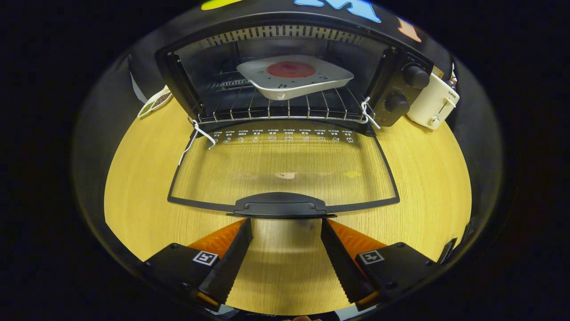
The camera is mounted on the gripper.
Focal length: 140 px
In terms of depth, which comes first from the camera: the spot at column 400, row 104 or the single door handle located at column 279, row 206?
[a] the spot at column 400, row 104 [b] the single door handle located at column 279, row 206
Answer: [b]
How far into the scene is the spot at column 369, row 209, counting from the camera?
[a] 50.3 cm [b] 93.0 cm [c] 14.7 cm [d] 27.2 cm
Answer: [c]
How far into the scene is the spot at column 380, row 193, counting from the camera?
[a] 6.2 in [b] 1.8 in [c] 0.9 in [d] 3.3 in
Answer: [a]
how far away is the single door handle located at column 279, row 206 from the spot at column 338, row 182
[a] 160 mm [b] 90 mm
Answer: [b]
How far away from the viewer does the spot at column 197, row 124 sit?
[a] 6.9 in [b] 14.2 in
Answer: [a]
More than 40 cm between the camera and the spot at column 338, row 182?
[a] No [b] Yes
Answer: [a]
